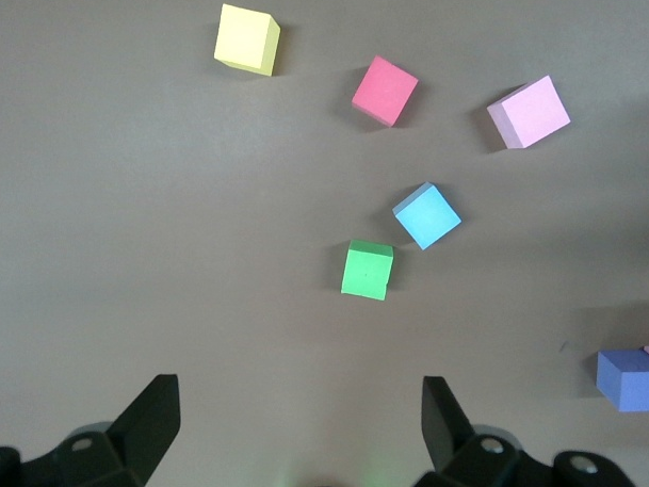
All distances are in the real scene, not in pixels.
(1) I'm wondering how far the spot at pixel column 335, row 172 is from the spot at pixel column 138, row 277.
Solution: 35.2 centimeters
(2) Depth reading at the spot at pixel column 200, row 59?
Solution: 56.7 centimeters
(3) What distance is the spot at pixel column 617, row 317 from the camera at?
Solution: 58.9 centimeters
(4) Which has the larger distance to the camera, the spot at pixel column 138, row 277 or the spot at pixel column 403, row 2?
Solution: the spot at pixel column 138, row 277
